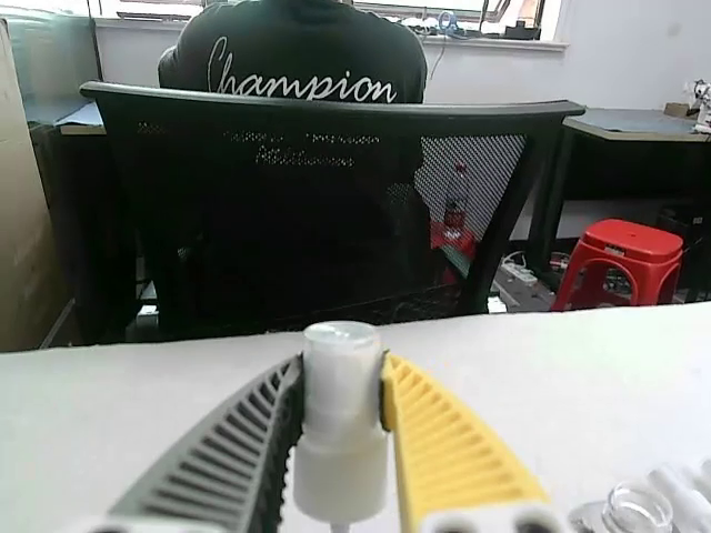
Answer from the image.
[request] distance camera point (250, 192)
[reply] Around 511 mm.
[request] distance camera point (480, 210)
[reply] Around 575 mm.
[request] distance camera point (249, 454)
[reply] Around 90 mm.
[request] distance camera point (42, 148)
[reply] Around 1306 mm.
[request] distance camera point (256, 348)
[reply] Around 445 mm.
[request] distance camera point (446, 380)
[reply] Around 423 mm.
